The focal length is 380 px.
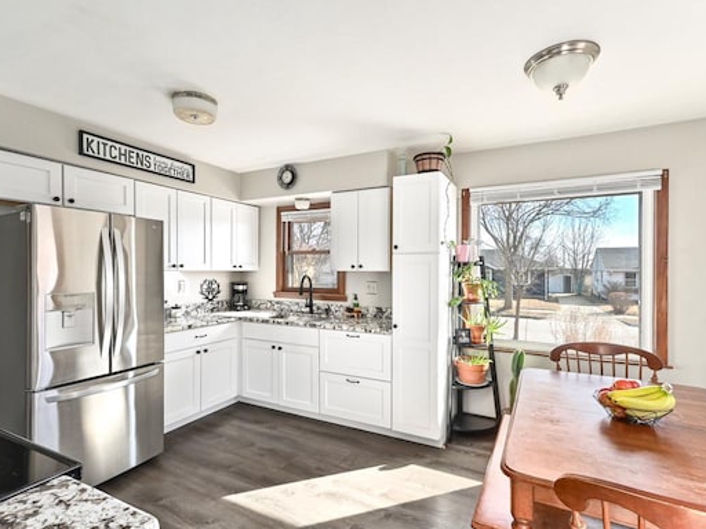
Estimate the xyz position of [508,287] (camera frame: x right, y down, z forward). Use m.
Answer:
(1.37, 0.20, 3.28)

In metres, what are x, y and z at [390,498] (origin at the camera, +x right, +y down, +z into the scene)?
(0.23, 1.40, 2.21)

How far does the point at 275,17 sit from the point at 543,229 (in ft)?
8.47

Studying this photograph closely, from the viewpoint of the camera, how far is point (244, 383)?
12.2ft

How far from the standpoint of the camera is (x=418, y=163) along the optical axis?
9.99 ft

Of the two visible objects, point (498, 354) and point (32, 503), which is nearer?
point (32, 503)

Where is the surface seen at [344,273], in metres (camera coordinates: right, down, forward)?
(-0.09, 0.09, 3.88)

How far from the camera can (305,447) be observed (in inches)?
112

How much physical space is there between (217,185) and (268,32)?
2.39m

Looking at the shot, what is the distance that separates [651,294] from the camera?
2.74 m

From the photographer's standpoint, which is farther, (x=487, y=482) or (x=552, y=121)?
(x=552, y=121)

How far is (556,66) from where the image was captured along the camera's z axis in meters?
1.81

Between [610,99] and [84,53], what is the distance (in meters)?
2.96

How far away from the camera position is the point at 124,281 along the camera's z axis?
2524 mm

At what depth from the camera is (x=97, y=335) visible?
2.37 metres

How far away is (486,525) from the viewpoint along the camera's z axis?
1.27 meters

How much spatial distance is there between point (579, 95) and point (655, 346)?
6.21 ft

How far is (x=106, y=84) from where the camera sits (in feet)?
7.27

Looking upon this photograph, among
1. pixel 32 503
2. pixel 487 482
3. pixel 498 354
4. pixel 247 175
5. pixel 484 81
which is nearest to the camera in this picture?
pixel 32 503

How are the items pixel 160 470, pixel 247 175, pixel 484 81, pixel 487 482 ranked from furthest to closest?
pixel 247 175
pixel 160 470
pixel 484 81
pixel 487 482

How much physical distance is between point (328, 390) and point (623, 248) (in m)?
2.65

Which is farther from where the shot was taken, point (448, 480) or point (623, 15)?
point (448, 480)

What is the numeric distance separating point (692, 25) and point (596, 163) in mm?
1376
